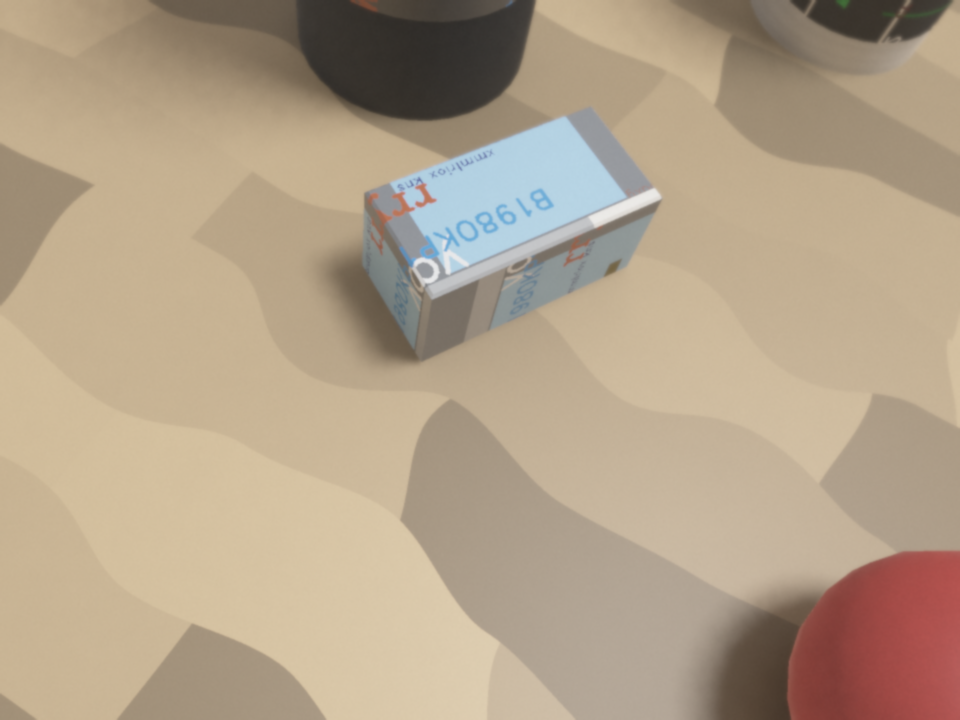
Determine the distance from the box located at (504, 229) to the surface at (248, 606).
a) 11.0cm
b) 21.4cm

a

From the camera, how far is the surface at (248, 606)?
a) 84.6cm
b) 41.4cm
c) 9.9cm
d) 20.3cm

d

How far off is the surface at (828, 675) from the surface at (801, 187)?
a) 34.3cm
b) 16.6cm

b

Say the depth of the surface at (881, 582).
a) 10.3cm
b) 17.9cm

b

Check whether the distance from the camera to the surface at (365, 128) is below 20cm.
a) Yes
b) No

b

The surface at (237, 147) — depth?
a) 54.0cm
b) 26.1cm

b

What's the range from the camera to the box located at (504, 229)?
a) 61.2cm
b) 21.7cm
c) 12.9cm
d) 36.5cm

b

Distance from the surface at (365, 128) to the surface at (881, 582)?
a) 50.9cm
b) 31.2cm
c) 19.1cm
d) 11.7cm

c

